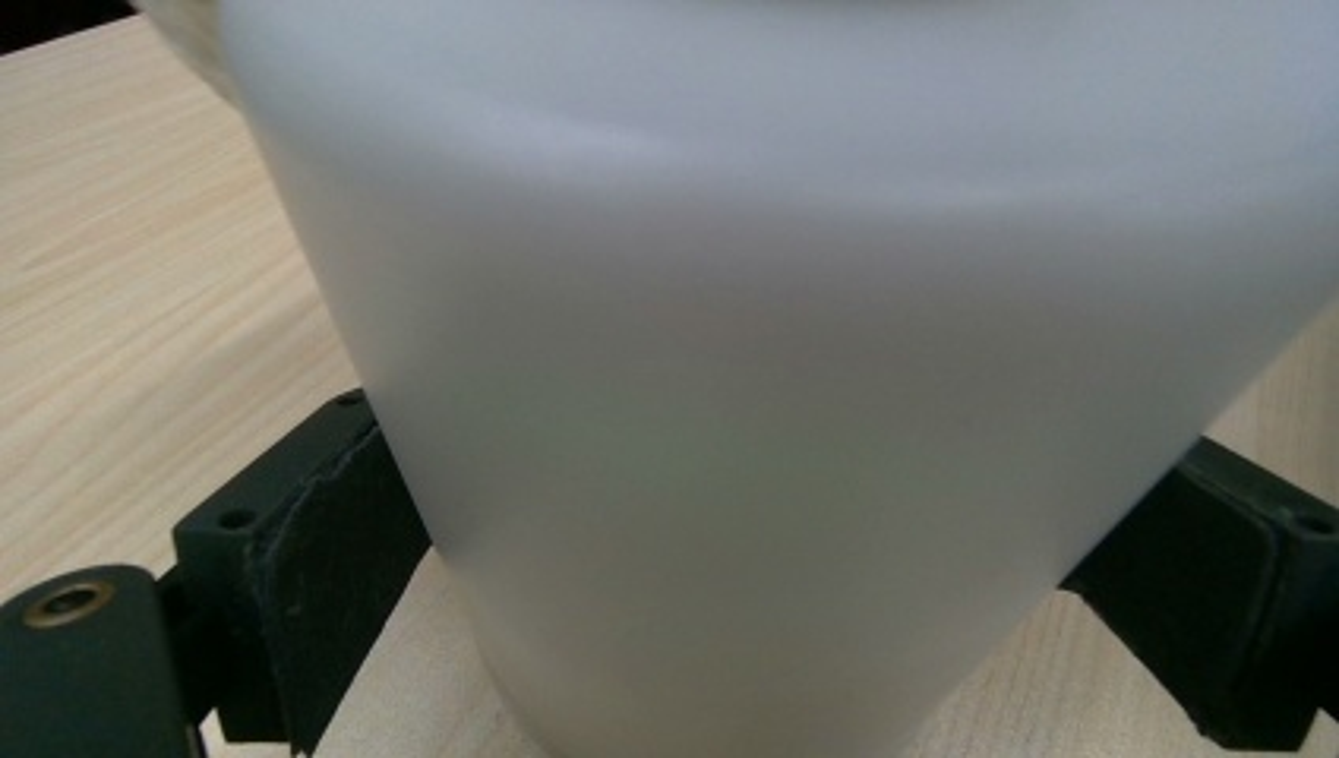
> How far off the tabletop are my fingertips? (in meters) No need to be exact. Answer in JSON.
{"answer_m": 0.05}
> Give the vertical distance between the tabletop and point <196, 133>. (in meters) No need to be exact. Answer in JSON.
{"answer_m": 0.00}
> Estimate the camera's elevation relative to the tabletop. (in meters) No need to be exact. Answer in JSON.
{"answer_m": 0.14}
